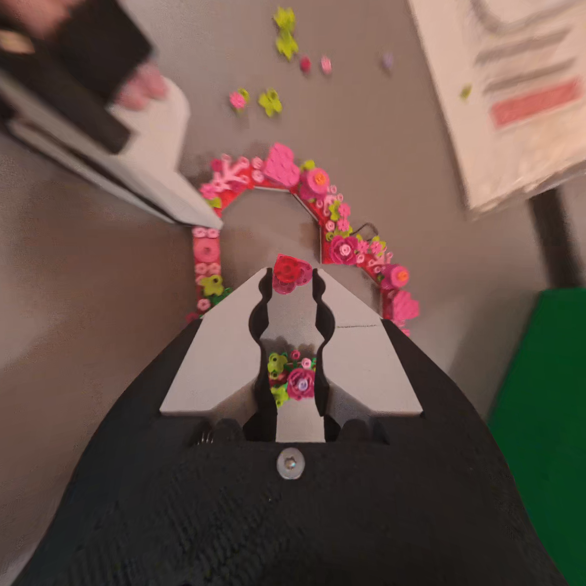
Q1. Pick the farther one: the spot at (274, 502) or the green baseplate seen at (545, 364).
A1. green baseplate seen at (545, 364)

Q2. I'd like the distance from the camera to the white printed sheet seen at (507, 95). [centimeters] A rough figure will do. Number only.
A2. 23

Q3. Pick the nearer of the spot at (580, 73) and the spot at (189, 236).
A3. spot at (189, 236)

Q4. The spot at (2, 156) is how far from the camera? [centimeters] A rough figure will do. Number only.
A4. 15

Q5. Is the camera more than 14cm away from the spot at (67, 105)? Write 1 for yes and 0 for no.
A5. 0

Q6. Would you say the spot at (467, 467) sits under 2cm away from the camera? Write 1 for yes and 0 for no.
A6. 0

